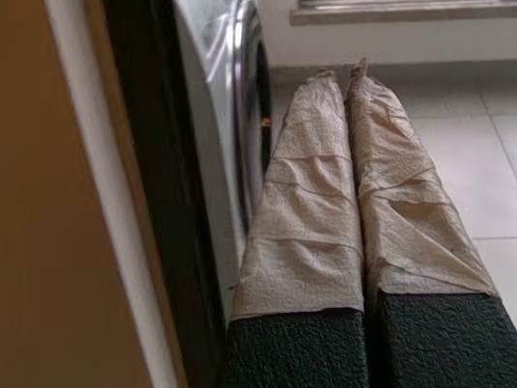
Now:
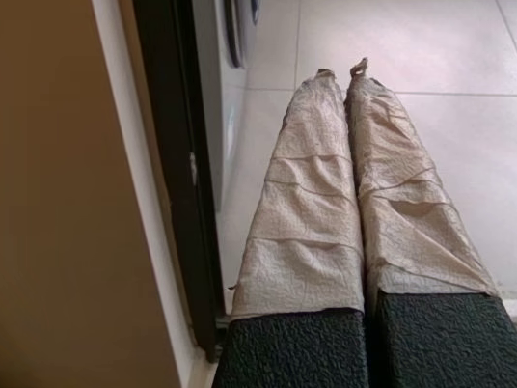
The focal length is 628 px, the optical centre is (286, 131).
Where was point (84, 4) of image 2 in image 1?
[123, 338]
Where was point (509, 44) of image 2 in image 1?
[513, 181]
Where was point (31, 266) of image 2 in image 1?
out of view
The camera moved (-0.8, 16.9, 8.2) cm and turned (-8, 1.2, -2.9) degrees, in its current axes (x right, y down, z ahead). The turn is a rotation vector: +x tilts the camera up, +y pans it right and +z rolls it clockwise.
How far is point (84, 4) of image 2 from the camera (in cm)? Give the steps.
Match in image 1: (123, 338)
Lens distortion: small
Without the rotation = (123, 338) rotated by (8, -1.2, 2.9) degrees = (107, 237)
Shift in y = 237 - 4 = 233 px
Pixels from centre = 237 - 131 = 106 px
Depth = (focal length * move down - pixels from centre * move ahead) / shift = (628 * 16.9 - 106 * 8.2) / 233 = (10613.2 - 869.2) / 233 = 9744 / 233 = 41.8 cm
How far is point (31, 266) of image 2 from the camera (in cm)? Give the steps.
Match in image 1: out of view, so can't triangulate
Depth ~ 56.1 cm
